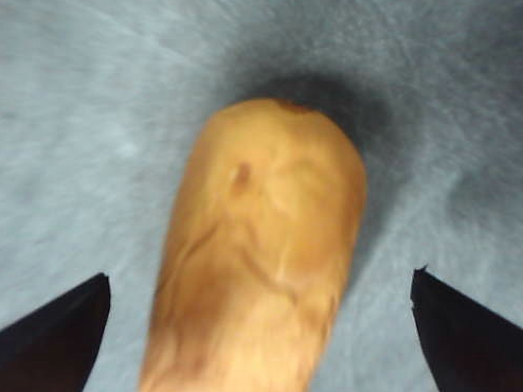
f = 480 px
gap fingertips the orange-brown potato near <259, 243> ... 2.0 centimeters
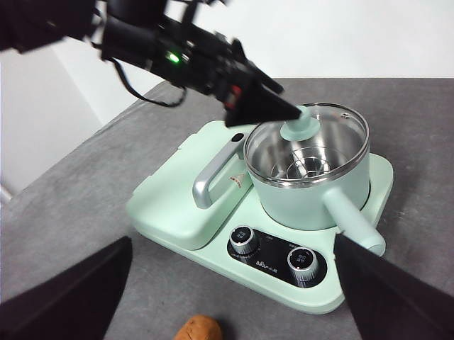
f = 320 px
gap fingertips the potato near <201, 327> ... 29.4 centimeters
